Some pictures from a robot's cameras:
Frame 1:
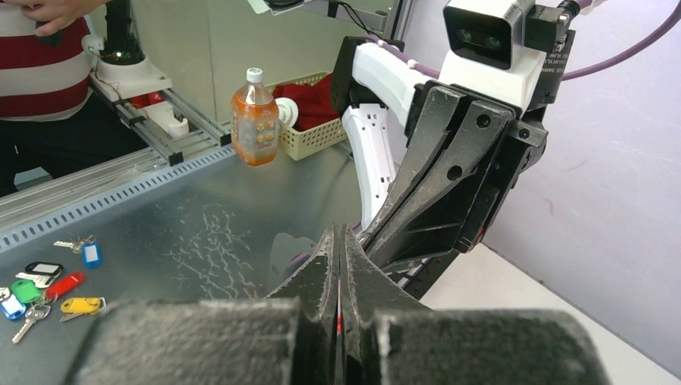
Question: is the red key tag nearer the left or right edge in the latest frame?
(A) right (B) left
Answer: (B)

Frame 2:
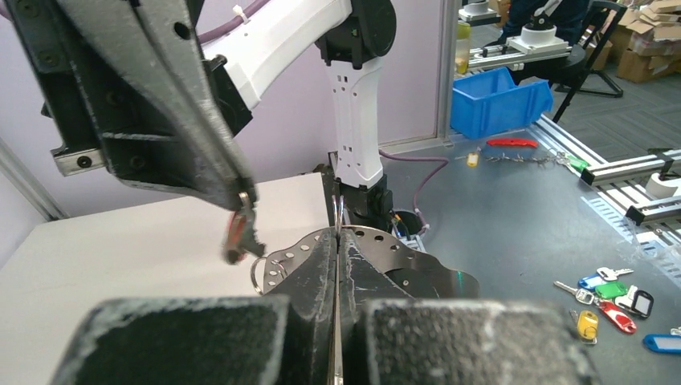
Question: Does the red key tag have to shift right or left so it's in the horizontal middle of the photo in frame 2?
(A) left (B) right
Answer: (A)

